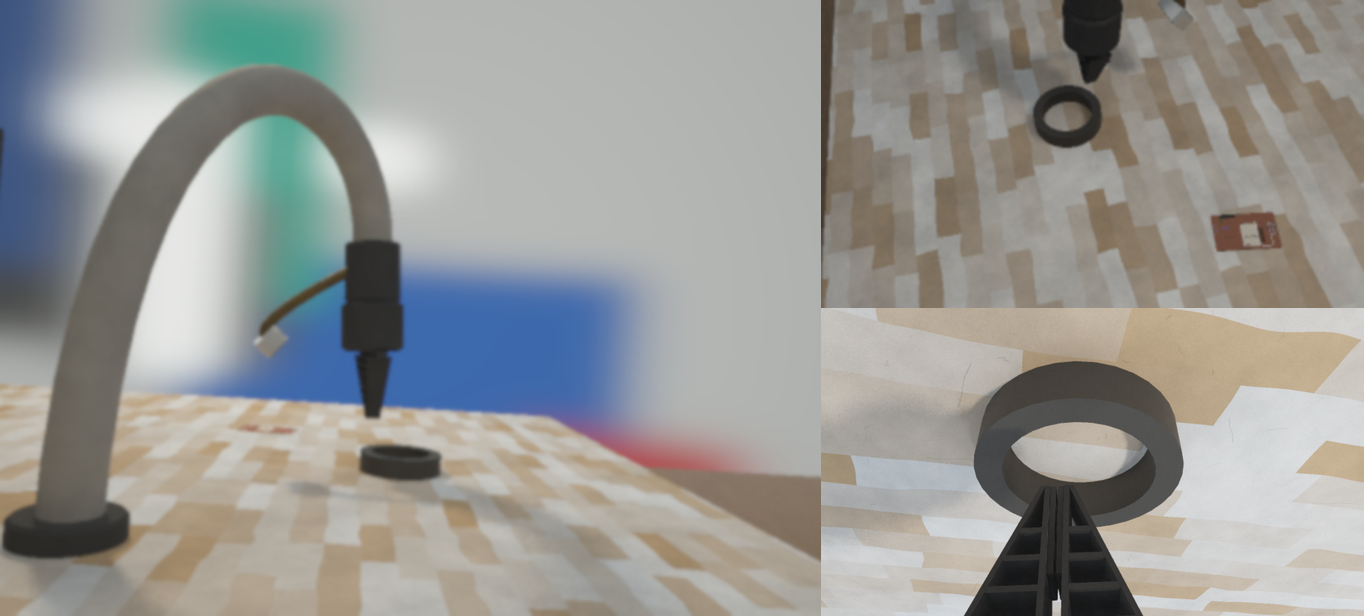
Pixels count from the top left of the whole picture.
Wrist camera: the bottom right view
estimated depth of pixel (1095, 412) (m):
0.165
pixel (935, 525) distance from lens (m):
0.283
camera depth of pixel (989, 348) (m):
0.169
